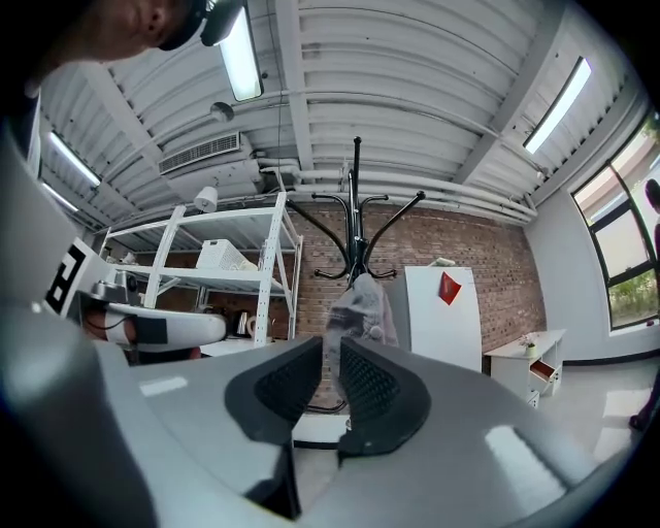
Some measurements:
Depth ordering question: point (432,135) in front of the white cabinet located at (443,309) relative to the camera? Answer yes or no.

no

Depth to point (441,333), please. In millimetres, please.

708 mm

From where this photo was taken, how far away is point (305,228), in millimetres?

1643 mm

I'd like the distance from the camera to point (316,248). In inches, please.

61.2 in

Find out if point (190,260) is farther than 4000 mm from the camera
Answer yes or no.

no

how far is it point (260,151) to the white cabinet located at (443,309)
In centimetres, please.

219.2 cm

